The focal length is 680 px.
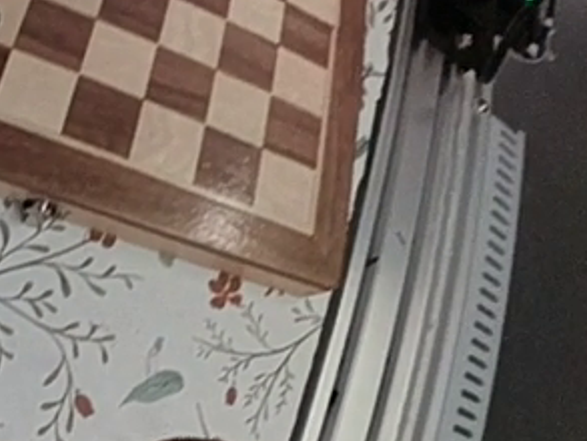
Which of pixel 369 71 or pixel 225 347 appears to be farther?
pixel 369 71

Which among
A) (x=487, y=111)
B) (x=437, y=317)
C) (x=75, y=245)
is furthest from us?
(x=487, y=111)

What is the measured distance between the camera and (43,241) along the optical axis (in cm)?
27.2

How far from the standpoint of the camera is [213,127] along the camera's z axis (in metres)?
0.30

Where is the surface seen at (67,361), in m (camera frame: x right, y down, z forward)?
(-0.092, 0.059, 0.266)

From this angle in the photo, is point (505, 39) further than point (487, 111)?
Yes

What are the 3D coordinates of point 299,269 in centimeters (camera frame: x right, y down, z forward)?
(0.3, 2.2, 31.3)

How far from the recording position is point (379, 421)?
351 millimetres

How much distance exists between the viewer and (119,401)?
0.27 m

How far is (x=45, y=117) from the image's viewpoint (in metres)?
0.26

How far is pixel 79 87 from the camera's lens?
0.890 ft

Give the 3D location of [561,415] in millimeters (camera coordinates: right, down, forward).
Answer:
(190, 133, 442)

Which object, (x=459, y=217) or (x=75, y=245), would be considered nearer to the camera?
(x=75, y=245)

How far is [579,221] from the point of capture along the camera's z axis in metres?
0.51

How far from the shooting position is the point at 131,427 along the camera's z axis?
27.4cm

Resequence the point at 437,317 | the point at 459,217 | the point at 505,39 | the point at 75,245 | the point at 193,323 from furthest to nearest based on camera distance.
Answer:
the point at 505,39
the point at 459,217
the point at 437,317
the point at 193,323
the point at 75,245

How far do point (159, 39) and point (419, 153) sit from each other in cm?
18.6

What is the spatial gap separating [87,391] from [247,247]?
0.09 meters

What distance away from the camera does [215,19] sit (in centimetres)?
32.0

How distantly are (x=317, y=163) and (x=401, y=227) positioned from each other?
3.26 inches

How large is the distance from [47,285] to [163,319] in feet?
0.18

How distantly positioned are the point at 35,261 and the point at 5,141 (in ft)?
0.17

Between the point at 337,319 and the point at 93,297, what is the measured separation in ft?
0.43
